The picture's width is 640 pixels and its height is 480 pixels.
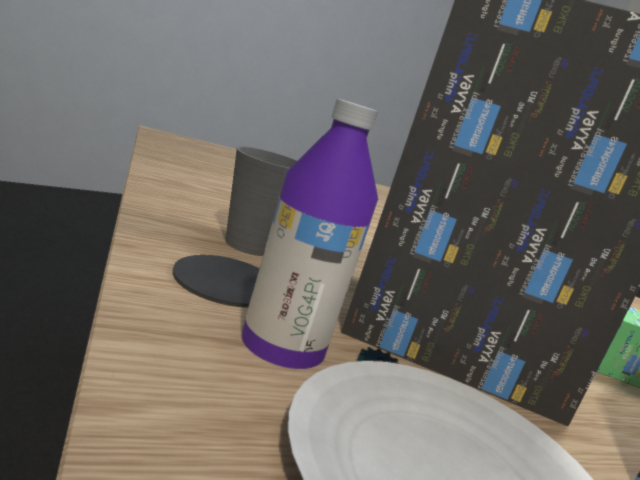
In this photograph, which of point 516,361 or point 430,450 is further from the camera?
point 516,361

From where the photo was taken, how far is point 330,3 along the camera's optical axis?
286.7 centimetres

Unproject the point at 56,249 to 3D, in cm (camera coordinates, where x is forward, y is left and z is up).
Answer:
(182.0, 93.6, -3.4)

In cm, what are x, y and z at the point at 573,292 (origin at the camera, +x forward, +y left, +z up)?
(38.9, -19.3, -4.0)

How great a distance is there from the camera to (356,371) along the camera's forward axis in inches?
14.26

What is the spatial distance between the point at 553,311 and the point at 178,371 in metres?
0.281

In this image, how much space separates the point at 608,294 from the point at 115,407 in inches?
13.67

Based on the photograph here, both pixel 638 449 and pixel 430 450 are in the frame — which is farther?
pixel 638 449

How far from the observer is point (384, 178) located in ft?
11.978

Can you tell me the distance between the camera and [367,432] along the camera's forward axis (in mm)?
320

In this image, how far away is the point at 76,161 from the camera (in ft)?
8.029

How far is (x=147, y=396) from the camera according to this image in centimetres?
29.8

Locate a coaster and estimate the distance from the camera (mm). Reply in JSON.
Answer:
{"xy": [217, 278], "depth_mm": 472}

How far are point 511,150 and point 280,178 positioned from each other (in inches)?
9.44

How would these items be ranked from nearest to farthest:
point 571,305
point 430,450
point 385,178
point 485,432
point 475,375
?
point 430,450, point 485,432, point 571,305, point 475,375, point 385,178

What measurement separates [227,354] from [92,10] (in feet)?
7.726

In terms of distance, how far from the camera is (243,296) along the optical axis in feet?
1.484

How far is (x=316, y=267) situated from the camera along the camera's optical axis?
0.348 m
